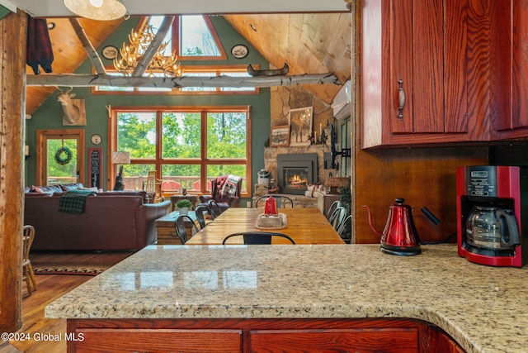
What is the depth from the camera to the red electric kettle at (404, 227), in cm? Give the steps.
Edges: (368, 222), (439, 222)
Real size across the view ≈ 25.9 cm
Size in the image = 439 - 368 = 71 px
Focal length ≈ 320 px
Distance from the camera = focal length * real size / size in the image = 320 * 25.9 / 71 = 116.7 cm
